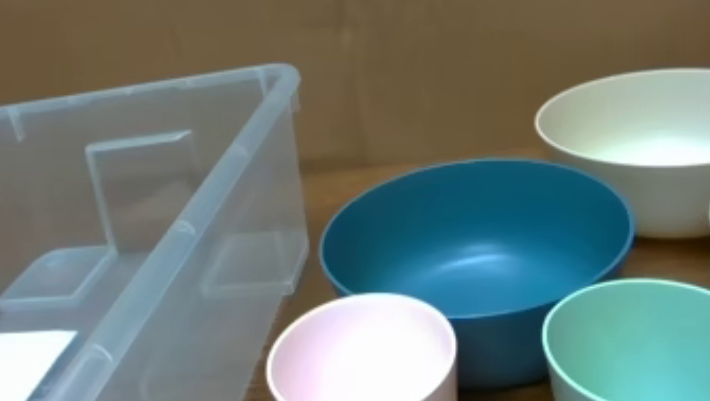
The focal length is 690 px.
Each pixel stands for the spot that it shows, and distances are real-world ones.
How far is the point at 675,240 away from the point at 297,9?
0.345m

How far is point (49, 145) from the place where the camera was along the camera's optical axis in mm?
537

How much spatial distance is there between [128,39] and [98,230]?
0.179m

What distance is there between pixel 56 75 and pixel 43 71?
1.4 cm

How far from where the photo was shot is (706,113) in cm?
51.6

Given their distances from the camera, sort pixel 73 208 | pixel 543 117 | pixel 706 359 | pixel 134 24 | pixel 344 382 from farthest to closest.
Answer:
pixel 134 24 > pixel 73 208 > pixel 543 117 > pixel 344 382 > pixel 706 359

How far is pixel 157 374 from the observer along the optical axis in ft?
0.850

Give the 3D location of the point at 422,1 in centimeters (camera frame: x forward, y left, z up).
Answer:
(57.4, -5.5, 16.5)

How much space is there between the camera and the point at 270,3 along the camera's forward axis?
0.587m

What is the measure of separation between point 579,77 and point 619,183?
19.3cm

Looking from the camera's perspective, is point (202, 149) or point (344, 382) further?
point (202, 149)

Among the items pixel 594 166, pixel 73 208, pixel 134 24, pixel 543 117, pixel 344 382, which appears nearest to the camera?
pixel 344 382

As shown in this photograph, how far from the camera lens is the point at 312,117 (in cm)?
63.1

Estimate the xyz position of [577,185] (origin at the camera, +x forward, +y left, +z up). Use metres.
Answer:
(0.413, -0.130, 0.009)

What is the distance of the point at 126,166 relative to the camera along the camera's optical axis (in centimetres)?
53.3

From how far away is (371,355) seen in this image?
0.998ft

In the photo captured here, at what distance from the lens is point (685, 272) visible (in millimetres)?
418

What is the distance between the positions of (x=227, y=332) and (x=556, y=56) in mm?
380

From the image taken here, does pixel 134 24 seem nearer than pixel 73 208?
No

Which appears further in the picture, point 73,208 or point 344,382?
point 73,208

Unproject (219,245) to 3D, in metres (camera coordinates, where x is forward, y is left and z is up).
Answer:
(0.323, 0.065, -0.021)

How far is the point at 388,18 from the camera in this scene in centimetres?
58.3

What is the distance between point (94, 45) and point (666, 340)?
537 mm
